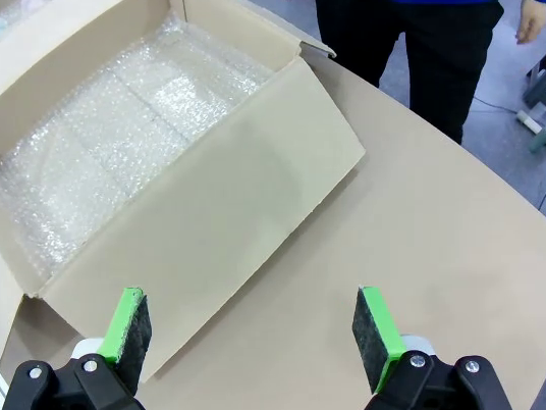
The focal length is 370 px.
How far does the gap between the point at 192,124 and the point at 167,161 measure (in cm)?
5.5

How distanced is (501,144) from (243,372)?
5.532 ft

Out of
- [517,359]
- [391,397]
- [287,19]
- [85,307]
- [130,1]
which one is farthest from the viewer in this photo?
[287,19]

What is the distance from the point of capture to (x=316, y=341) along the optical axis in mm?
343

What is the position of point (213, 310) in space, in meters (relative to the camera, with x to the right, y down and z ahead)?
(-0.053, 0.094, 0.317)

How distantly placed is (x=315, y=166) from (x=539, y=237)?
31.2 cm

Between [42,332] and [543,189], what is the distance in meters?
1.877

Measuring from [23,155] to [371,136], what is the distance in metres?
0.454

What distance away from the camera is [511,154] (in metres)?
1.485

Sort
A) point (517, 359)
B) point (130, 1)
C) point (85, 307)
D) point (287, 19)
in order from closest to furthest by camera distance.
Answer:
point (85, 307), point (517, 359), point (130, 1), point (287, 19)

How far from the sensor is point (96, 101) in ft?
1.481

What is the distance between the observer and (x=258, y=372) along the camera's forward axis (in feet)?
1.084

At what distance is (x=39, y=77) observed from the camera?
380 mm

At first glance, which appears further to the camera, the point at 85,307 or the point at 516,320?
the point at 516,320

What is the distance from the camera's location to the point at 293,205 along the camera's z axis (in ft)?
1.141

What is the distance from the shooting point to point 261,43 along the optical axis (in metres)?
0.429

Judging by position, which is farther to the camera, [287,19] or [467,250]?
[287,19]

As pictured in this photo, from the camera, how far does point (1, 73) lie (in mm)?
364

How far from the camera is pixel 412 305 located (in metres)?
0.355

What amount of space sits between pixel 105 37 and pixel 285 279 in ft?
1.274

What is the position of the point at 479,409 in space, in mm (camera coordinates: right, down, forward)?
(51, 51, 71)

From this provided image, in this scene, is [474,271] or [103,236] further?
[474,271]

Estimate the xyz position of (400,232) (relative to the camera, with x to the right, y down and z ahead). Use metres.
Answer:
(0.140, 0.030, 0.388)
